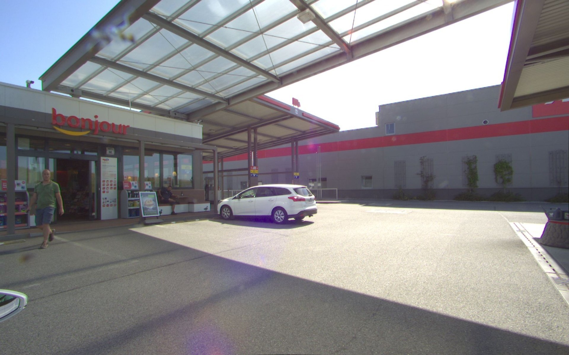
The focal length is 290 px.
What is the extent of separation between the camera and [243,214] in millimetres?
11968

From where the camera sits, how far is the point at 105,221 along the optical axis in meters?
11.0

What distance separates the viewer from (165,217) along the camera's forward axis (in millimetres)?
11975

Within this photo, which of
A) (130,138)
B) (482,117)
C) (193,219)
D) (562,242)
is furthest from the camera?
(482,117)

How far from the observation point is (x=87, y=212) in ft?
41.0

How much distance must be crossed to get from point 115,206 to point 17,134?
4.22 meters

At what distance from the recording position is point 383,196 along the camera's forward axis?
2882 cm

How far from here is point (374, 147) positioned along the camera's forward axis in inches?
1157

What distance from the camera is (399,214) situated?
15.1 m

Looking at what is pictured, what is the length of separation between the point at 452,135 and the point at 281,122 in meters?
15.6

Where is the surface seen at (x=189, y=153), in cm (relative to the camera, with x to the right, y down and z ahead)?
(-483, -141, 1467)

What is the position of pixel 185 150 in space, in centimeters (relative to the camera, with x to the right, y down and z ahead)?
(-496, -158, 1446)

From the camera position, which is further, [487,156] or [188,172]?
[487,156]

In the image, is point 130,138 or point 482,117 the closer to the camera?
point 130,138

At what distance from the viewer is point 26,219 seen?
9247mm

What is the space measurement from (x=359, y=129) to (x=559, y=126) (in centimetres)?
1537

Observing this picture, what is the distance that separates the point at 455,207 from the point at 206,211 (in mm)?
16292

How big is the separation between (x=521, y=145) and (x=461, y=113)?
16.3 feet

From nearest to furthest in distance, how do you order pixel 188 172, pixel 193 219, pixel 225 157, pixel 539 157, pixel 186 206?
pixel 193 219, pixel 186 206, pixel 188 172, pixel 539 157, pixel 225 157

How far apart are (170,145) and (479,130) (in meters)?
24.3

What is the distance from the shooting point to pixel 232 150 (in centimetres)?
3204

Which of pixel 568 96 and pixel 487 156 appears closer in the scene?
pixel 568 96

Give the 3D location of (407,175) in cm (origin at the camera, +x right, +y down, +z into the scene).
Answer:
(1163, -68, 2762)
